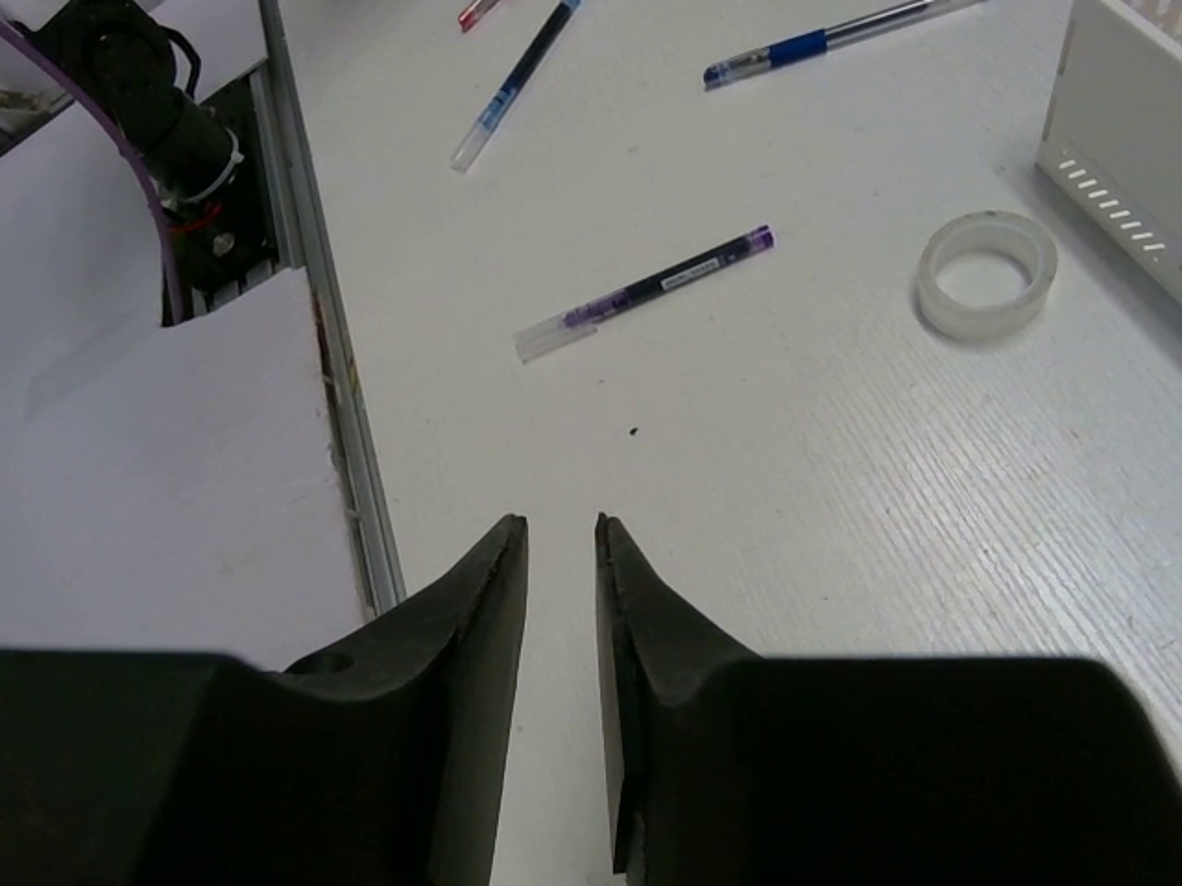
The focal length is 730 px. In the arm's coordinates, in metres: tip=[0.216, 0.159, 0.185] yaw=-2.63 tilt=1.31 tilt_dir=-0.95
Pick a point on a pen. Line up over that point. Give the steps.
Pen: pixel (577, 323)
Where the gripper would land: (725, 648)
Error right in the image ≈ -0.066 m
Error up in the image ≈ 0.168 m
Image right, in the arm's axes = (cos(yaw), sin(yaw)) = (cos(-2.63), sin(-2.63)) = (-0.872, -0.490)
Image up, in the arm's axes = (-sin(yaw), cos(yaw)) = (0.490, -0.872)
Move = error right · image right + error up · image up = -0.066 · (-0.872, -0.490) + 0.168 · (0.490, -0.872) = (0.140, -0.114) m
Goal = tip + move = (0.216, 0.159) + (0.140, -0.114) = (0.356, 0.045) m
Length of the move = √(0.140² + (-0.114)²) = 0.181 m
Already lined up (within 0.02 m)? 0.181 ≥ 0.02, so no
